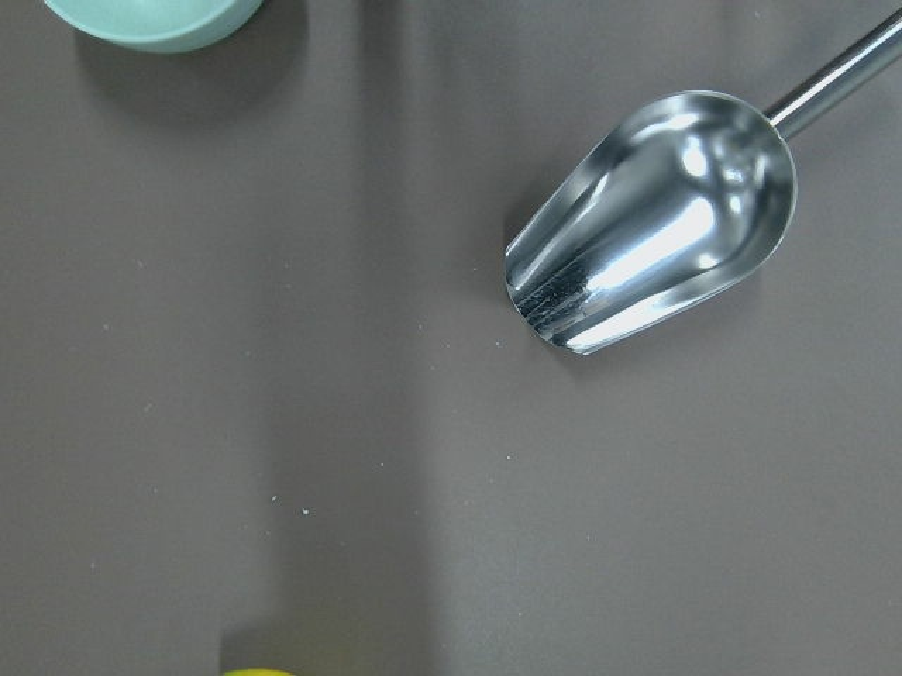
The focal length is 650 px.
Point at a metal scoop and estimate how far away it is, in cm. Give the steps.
Pixel: (656, 220)
Edges: (675, 93), (761, 263)
Span in pixels = sqrt((761 - 675)**2 + (263 - 93)**2) = 191 px
Physical span ~ 9.2 cm
Depth = focal length * physical span / span in pixels = 650 * 9.2 / 191 = 31.3 cm
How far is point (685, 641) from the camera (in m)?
0.353
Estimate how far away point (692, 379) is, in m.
0.351
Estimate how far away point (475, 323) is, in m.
0.360
